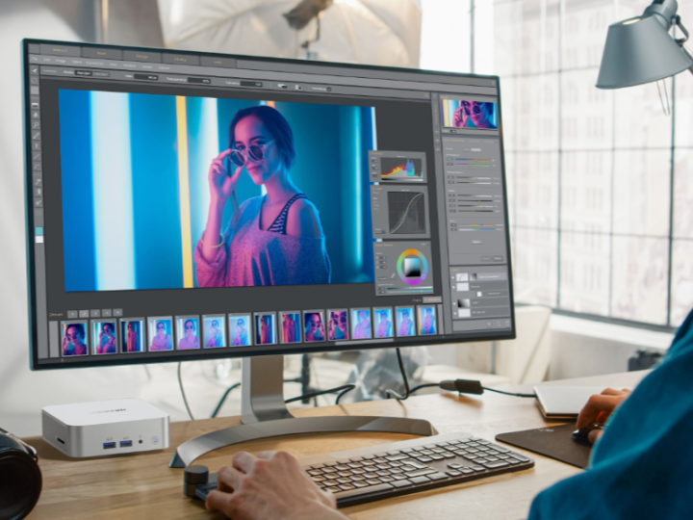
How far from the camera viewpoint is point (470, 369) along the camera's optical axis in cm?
400

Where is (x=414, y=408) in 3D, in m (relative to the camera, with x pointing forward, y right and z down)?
(1.15, 0.12, 0.27)

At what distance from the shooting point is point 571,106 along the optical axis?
13.2 feet

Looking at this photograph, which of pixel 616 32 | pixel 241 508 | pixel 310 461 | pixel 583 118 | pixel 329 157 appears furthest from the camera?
pixel 583 118

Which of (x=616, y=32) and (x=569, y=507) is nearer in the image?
(x=569, y=507)

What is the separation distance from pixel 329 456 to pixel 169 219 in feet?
1.26

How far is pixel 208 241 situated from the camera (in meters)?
0.90

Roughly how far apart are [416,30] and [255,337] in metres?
2.05

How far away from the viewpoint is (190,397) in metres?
2.19

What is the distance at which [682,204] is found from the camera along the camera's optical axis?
341 centimetres

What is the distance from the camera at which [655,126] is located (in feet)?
11.5

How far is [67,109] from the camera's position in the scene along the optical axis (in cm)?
85

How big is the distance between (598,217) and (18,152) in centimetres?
320

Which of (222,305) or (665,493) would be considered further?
(222,305)

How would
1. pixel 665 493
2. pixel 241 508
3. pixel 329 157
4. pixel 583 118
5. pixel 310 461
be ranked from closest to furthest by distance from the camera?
pixel 665 493
pixel 241 508
pixel 310 461
pixel 329 157
pixel 583 118

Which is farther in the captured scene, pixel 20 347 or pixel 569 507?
pixel 20 347

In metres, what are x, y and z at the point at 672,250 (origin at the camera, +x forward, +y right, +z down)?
(3.47, 1.77, -0.05)

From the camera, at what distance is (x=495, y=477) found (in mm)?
808

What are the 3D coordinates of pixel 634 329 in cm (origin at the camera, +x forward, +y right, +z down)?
(368, 166, 40)

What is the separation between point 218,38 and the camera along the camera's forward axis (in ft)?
7.50

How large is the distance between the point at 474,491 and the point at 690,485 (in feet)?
1.48

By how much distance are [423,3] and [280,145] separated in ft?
12.0

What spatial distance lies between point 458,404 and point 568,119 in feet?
10.9
